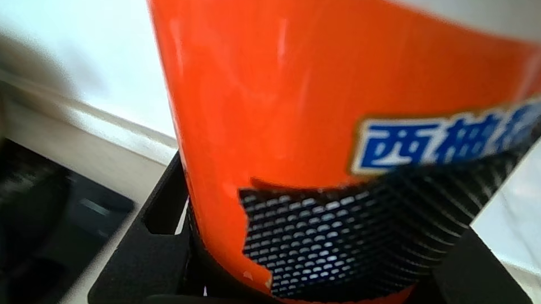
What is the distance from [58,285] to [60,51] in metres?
0.235

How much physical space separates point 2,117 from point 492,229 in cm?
53.4

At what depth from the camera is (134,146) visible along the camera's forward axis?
0.427 metres

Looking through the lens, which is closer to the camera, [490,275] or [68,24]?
[490,275]

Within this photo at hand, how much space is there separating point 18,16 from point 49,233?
0.224 meters

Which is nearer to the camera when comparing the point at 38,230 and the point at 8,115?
the point at 38,230

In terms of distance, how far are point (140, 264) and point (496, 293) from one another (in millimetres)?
73

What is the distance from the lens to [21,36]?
1.282 ft

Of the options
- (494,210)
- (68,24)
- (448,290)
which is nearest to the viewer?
(448,290)

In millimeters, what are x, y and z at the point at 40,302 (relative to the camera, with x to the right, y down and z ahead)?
(-206, 135, 320)

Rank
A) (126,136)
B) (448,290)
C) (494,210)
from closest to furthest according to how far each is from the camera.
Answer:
(448,290)
(494,210)
(126,136)

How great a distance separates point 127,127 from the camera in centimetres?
41.1

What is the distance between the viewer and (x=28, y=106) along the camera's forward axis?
1.647 ft

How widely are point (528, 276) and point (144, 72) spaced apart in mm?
351

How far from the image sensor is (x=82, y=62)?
14.63 inches

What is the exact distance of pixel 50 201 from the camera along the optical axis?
39.4 centimetres

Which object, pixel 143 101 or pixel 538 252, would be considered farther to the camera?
pixel 143 101

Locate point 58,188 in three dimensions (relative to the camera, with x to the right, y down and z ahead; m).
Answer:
(-0.240, 0.041, 0.405)

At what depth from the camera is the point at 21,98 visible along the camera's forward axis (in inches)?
19.50

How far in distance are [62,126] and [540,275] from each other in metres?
0.531

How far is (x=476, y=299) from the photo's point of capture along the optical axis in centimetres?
7.3

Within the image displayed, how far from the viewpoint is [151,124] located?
39.4 centimetres

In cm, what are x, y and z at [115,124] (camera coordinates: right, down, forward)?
(-18.1, -3.2, 41.8)
